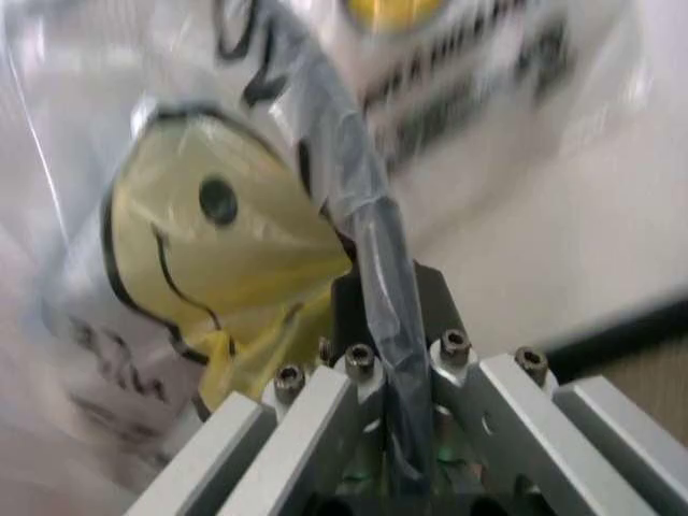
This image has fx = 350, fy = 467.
Prompt: How far does the surface at (x=277, y=271) lie from the point of view of this shot?
Response: 134 mm

Prompt: Quick one: how much further out is the surface at (x=502, y=240) than the surface at (x=262, y=133)?
Response: 255 mm

Prompt: Quick one: depth of the surface at (x=395, y=162)?
Response: 351 mm

Prompt: How far does the camera sit from the surface at (x=281, y=144)?
Response: 120 mm

Prompt: Depth check: which is nearer the camera, the surface at (x=433, y=49) or the surface at (x=488, y=325)?
Response: the surface at (x=433, y=49)

